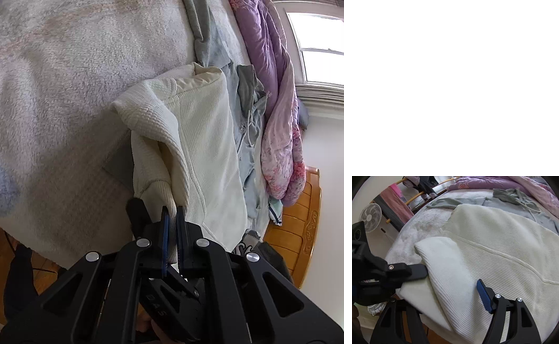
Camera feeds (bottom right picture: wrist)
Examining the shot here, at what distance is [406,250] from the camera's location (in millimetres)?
319

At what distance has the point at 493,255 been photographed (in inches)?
5.20

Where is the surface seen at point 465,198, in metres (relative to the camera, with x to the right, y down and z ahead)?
(0.062, -0.384, 0.387)

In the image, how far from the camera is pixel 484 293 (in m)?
0.084

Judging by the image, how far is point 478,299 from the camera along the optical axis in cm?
9.9

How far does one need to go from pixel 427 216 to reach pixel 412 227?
0.113m

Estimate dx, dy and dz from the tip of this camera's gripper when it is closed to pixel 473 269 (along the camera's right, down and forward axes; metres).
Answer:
(0.029, -0.022, 0.005)

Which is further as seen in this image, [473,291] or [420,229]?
[420,229]

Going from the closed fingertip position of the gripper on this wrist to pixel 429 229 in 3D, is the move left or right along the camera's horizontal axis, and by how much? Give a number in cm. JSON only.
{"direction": "left", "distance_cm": 11.8}

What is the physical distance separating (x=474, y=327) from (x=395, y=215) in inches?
51.91

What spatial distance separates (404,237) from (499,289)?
1.628ft

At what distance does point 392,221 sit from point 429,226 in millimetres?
932

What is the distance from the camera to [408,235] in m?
0.377

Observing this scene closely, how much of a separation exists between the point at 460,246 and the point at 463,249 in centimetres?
1.0

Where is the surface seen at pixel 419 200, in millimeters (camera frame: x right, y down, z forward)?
(-765, -1269, 1210)

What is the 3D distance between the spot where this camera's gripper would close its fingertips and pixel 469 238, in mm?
96

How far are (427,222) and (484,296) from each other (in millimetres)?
407

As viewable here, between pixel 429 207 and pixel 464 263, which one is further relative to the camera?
pixel 429 207

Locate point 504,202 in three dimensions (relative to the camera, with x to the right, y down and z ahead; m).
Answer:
(0.241, -0.284, 0.259)

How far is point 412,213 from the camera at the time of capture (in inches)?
37.79

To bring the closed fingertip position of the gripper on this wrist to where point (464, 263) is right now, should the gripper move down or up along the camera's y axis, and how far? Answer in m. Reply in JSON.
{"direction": "up", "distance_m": 0.032}

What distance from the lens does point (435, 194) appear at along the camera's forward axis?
1062 millimetres

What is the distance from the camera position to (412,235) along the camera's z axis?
35.8 centimetres

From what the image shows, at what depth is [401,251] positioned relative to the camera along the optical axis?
13.04 inches

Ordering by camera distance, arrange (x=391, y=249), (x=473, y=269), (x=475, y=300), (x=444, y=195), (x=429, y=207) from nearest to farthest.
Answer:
(x=475, y=300)
(x=473, y=269)
(x=391, y=249)
(x=429, y=207)
(x=444, y=195)

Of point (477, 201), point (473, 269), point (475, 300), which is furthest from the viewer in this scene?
point (477, 201)

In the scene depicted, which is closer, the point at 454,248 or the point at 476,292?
the point at 476,292
